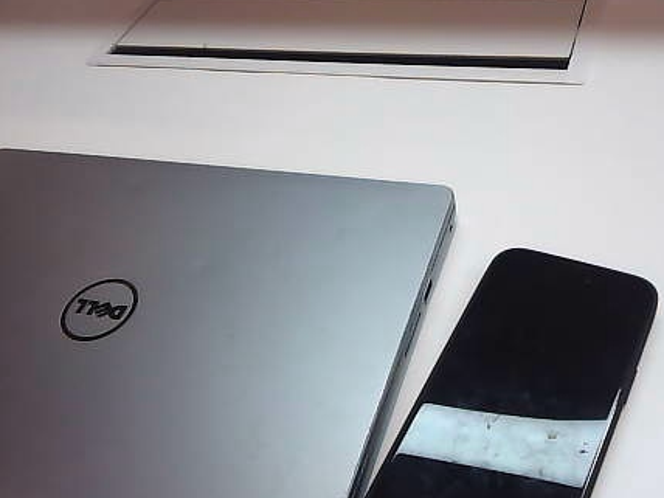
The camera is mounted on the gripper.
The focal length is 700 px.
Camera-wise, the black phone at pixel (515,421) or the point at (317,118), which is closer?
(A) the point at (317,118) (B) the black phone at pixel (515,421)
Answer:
B
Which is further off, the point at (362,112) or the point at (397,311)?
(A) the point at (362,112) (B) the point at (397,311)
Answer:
A
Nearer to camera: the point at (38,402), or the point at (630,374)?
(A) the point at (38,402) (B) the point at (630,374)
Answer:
B
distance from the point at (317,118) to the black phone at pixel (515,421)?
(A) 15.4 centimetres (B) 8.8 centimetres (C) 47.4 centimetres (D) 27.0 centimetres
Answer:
D
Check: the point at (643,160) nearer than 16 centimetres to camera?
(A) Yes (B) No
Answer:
B
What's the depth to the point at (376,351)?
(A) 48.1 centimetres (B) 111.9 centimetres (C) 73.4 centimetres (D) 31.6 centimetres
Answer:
D
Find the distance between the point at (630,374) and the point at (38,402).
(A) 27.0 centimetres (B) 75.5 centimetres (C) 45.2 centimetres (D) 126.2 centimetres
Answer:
A
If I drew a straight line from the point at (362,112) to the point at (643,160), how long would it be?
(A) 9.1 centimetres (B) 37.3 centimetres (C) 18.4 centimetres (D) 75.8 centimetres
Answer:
C
